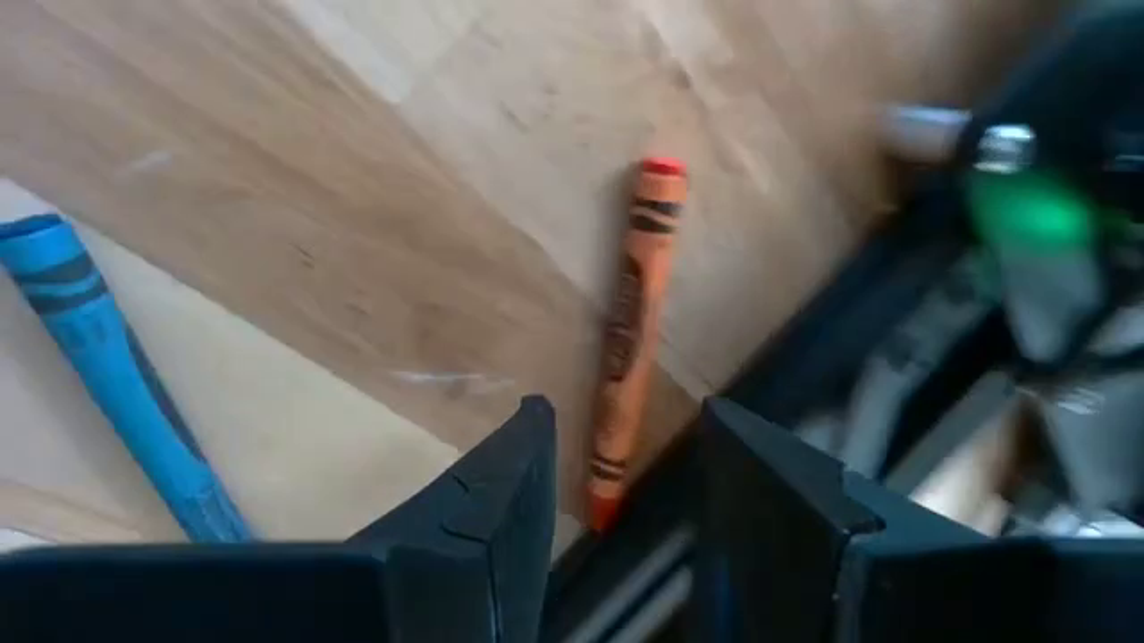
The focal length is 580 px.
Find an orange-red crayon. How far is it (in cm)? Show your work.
Pixel: (630, 340)
Endpoints: (602, 338), (657, 348)
Size in pixels = sqrt((657 - 602)**2 + (348 - 338)**2) = 56 px
Physical size ~ 1.3 cm
Distance = focal length * physical size / size in pixels = 580 * 1.3 / 56 = 13.5 cm
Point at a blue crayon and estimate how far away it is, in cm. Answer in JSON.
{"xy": [109, 379], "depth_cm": 9.2}
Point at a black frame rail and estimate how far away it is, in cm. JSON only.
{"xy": [807, 386], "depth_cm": 14.3}
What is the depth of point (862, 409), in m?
0.144
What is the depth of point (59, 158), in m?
0.083
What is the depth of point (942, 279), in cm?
13.9
